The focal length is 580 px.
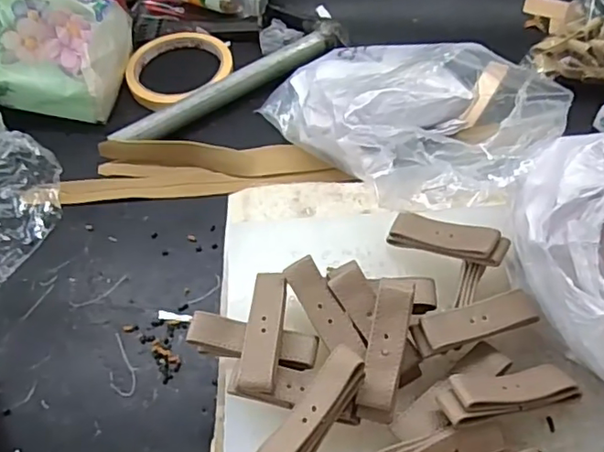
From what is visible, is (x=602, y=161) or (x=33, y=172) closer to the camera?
(x=602, y=161)

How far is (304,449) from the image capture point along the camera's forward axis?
0.262 m

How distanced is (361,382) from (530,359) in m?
0.095

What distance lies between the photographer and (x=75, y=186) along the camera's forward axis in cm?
42.6

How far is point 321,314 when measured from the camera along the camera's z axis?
11.75 inches

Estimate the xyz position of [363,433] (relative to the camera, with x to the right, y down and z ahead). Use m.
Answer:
(0.030, 0.100, 0.282)

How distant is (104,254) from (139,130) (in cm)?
10.5

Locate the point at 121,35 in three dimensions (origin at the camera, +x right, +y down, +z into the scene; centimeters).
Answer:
(-15.3, -16.2, 47.8)

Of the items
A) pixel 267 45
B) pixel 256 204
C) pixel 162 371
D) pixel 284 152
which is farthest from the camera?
pixel 267 45

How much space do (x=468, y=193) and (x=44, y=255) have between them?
0.292m

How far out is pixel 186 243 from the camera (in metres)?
0.406

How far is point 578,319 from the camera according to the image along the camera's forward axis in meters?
0.242

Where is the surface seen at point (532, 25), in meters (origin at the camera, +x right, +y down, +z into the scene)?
(0.209, -0.183, 0.526)

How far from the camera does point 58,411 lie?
0.339 meters

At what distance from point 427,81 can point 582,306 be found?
0.780ft

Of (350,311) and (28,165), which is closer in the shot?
(350,311)

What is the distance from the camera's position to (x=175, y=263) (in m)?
0.396

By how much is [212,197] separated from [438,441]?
243 millimetres

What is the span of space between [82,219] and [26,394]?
0.428 ft

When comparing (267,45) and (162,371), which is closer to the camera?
(162,371)

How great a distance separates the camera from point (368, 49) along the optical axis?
409 millimetres

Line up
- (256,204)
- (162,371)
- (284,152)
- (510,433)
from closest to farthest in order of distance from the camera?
(510,433), (162,371), (256,204), (284,152)

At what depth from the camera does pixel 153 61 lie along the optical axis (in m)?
0.524
